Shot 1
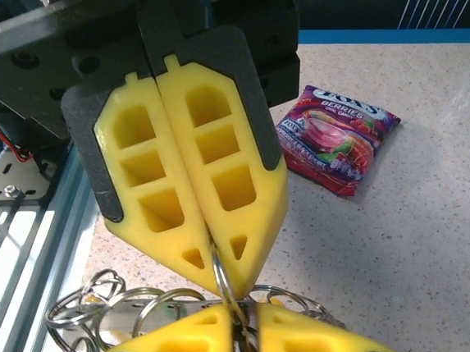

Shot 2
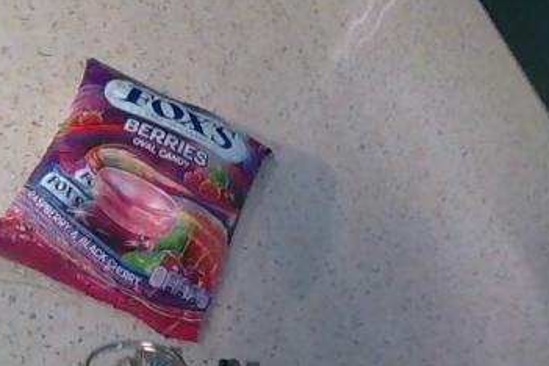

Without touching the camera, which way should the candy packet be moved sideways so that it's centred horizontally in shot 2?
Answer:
right
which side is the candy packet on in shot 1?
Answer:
right
